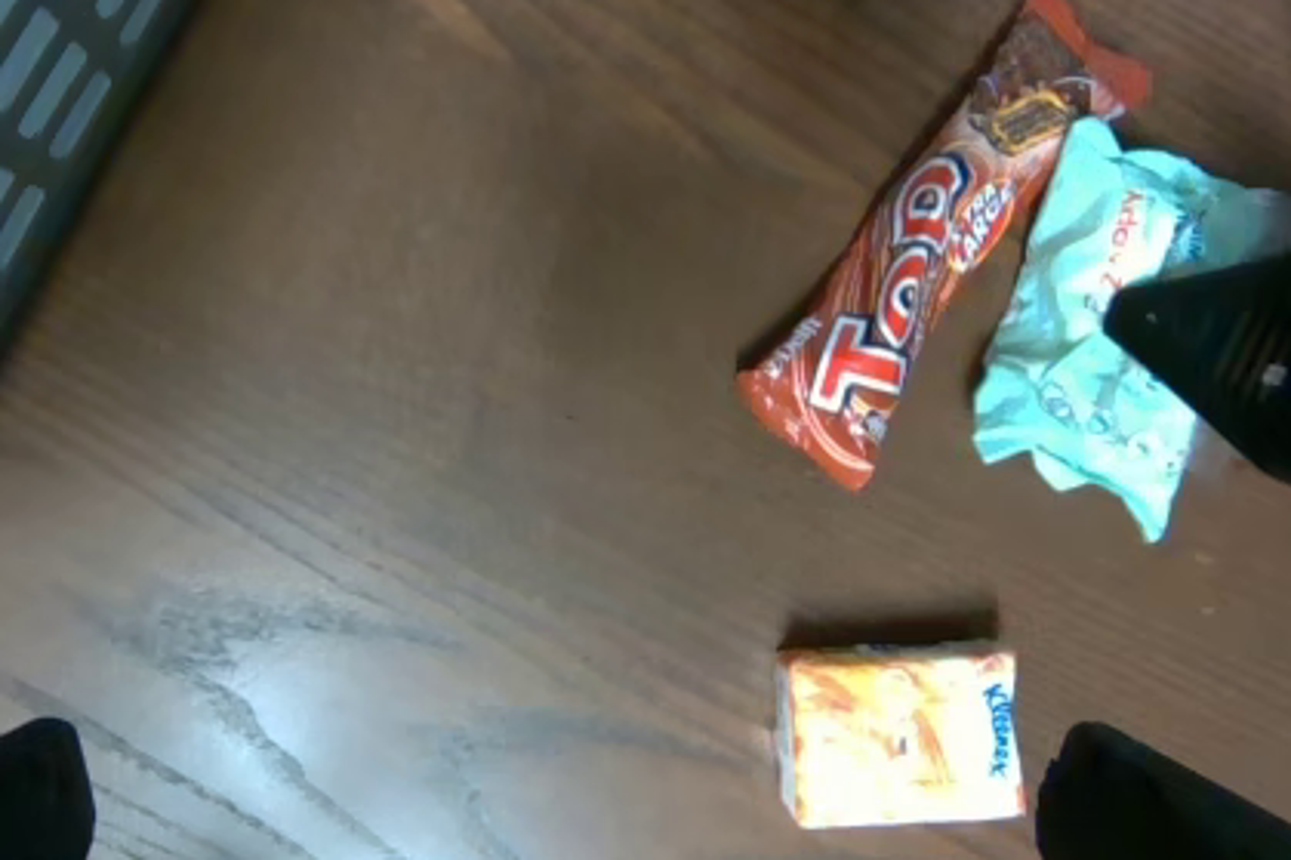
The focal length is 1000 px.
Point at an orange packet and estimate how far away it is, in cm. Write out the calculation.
Location: (824, 386)
Edge pixels: (791, 442), (1096, 43)
Span in pixels = √((1096 - 791)² + (442 - 43)²) = 502 px
Actual span ≈ 17.1 cm
Distance from the camera = focal length × actual span / span in pixels = 1000 × 17.1 / 502 = 34.1 cm
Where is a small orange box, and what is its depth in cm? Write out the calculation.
Location: (901, 744)
Edge pixels: (782, 740), (1016, 730)
Span in pixels = √((1016 - 782)² + (740 - 730)²) = 234 px
Actual span ≈ 7.2 cm
Distance from the camera = focal length × actual span / span in pixels = 1000 × 7.2 / 234 = 30.8 cm
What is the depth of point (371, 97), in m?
0.33
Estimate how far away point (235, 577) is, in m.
0.32
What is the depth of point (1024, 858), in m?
0.34
